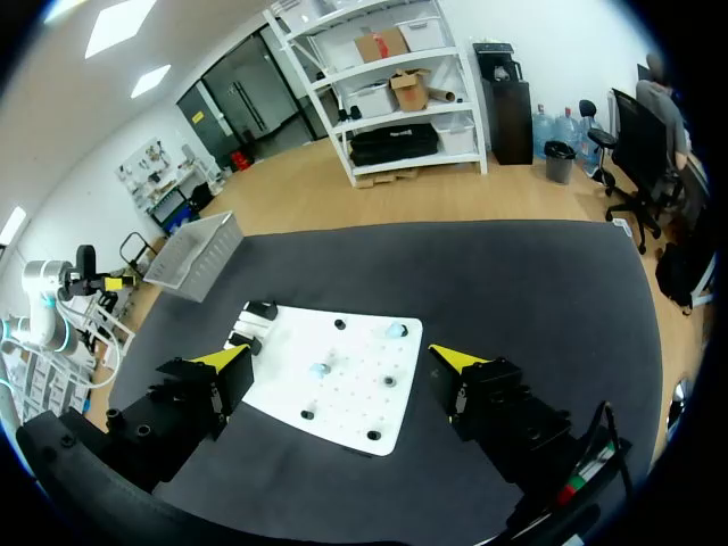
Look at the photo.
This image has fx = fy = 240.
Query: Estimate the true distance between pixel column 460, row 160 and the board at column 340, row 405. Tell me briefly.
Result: approx 1818 mm
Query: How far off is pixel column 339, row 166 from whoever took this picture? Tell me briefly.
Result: About 2489 mm from the camera.
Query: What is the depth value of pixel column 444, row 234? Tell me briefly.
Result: I'd say 346 mm.
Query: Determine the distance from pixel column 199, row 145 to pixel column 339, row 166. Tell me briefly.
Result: That's roughly 3591 mm.
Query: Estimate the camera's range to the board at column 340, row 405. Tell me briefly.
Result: It's roughly 234 mm from the lens.
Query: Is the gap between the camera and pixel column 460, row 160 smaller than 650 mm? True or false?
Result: false
